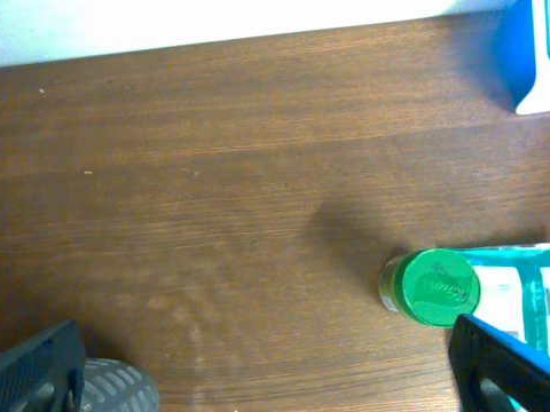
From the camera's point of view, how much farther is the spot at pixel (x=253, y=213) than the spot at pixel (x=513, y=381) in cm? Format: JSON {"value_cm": 34.7}
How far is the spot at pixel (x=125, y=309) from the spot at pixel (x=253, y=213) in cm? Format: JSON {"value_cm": 17.5}
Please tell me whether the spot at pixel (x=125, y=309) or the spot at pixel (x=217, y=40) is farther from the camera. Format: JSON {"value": "spot at pixel (x=217, y=40)"}
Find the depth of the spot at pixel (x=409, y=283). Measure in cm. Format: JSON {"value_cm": 31.4}
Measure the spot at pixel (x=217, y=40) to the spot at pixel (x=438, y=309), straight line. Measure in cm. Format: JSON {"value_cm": 39.6}
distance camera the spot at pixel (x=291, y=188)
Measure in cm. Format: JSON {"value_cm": 42.4}
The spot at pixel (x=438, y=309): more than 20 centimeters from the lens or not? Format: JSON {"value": true}
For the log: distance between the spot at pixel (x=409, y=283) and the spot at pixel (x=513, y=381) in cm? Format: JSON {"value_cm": 25.3}
